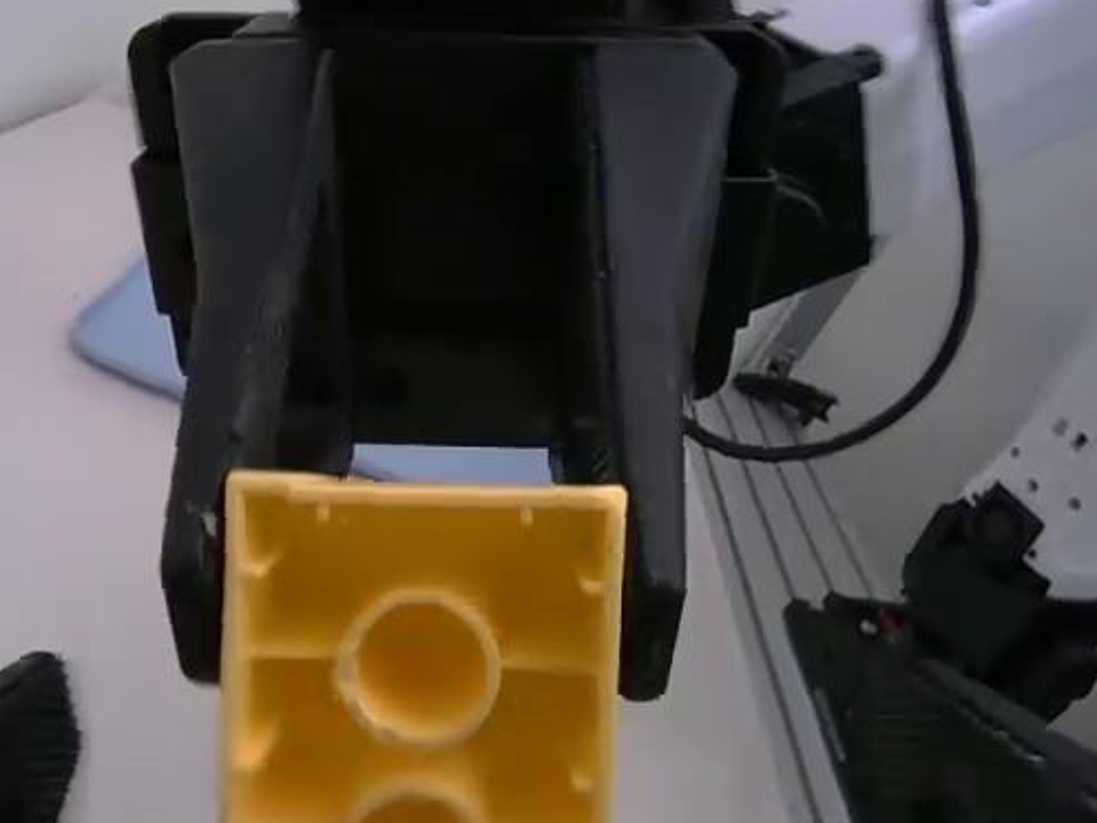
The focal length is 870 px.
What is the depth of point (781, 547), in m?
0.703
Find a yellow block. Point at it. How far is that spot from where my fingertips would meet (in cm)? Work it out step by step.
Where the fingertips would meet: at (467, 697), depth ≈ 9.5 cm
Yellow block: at (423, 631), depth ≈ 6.4 cm
Forward = object depth - fingertip depth = 6.4 - 9.5 = -3.1 cm
Right of the fingertips ≈ -0.3 cm
Down from the fingertips ≈ -1.6 cm
Distance = √(forward² + right² + down²) = √((-3.1)² + (-0.3)² + (-1.6)²) = 3.5 cm
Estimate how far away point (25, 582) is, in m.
0.389
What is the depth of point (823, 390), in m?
0.940
